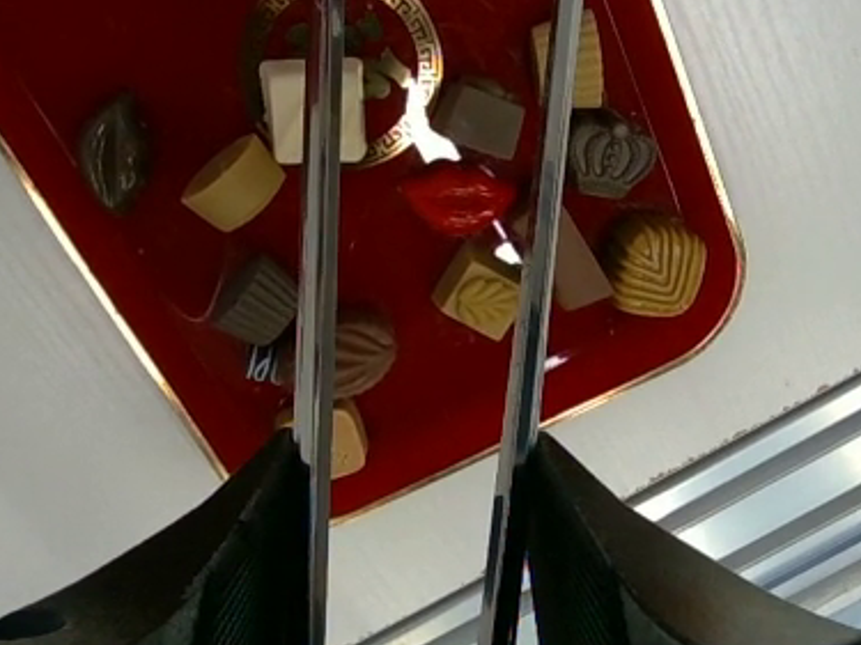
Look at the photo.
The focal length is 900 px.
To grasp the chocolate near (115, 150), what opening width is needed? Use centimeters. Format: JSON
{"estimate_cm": 2}
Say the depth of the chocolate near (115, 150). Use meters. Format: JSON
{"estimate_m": 0.24}
